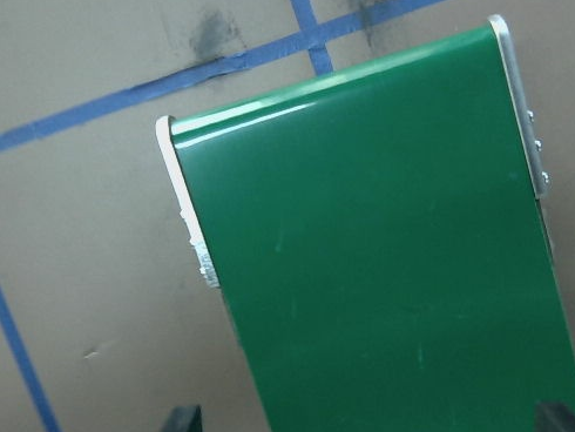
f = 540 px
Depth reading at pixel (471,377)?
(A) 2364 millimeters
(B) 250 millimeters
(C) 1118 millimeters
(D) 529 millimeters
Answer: (B) 250 millimeters
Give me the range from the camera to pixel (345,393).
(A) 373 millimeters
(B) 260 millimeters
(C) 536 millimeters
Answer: (B) 260 millimeters
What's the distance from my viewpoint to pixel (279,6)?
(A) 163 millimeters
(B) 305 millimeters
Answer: (B) 305 millimeters
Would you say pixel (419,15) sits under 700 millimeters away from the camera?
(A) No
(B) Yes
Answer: (B) Yes
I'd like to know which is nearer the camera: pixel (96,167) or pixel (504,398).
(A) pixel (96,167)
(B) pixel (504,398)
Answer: (B) pixel (504,398)
